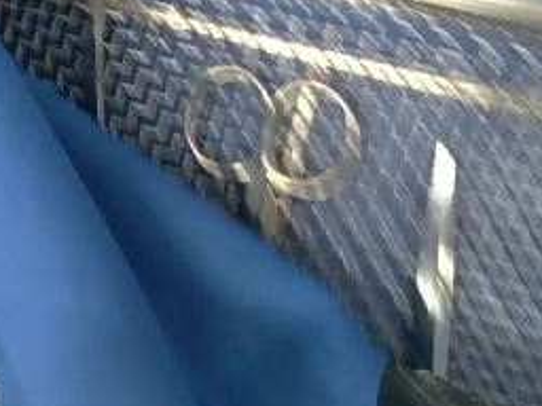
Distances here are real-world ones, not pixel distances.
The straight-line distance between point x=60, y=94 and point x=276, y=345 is 9.3 cm.
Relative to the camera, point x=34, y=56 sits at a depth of 25.4 cm.
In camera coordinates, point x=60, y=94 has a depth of 23.4 cm.
